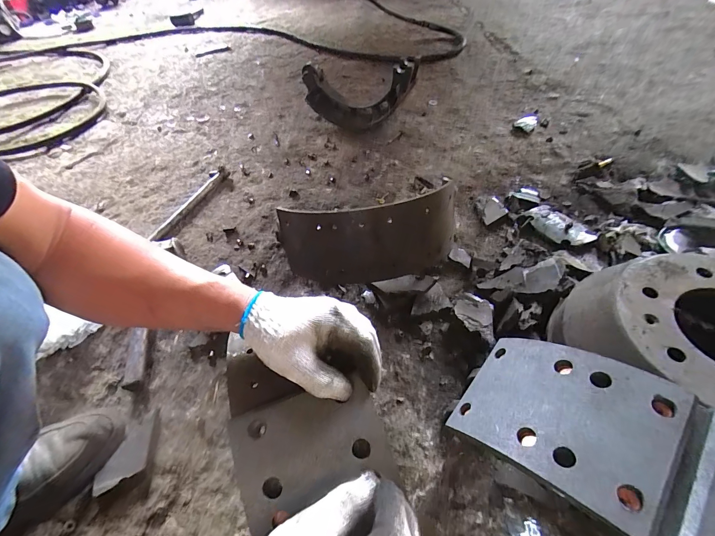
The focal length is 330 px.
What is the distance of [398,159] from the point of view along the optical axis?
2.830ft

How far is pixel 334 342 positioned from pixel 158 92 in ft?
5.506

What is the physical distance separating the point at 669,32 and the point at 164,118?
2071 millimetres

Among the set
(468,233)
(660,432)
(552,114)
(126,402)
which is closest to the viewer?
(660,432)

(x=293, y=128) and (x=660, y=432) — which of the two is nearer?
(x=660, y=432)

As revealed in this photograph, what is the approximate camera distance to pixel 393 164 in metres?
0.850

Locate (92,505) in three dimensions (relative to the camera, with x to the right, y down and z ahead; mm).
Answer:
(-354, 317, 442)

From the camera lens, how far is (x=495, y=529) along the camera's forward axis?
14.67 inches

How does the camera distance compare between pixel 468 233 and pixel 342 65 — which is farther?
pixel 342 65

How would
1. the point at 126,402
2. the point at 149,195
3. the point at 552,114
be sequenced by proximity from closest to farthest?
the point at 126,402, the point at 149,195, the point at 552,114

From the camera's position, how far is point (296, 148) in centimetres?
96.7

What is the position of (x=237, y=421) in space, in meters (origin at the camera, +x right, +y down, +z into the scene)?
(-0.110, 0.141, 0.304)

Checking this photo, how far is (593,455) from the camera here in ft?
0.883

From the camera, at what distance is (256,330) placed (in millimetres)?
310

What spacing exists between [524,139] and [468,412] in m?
0.820

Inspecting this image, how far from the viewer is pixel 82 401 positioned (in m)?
0.528

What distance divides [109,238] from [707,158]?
1177mm

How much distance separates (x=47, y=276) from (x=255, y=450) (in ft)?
0.802

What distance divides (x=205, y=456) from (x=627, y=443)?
0.468 m

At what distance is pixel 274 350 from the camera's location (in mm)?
299

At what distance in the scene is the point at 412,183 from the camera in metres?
0.790

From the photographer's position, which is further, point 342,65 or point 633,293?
point 342,65

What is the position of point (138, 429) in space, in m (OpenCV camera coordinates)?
(-0.304, 0.225, 0.459)
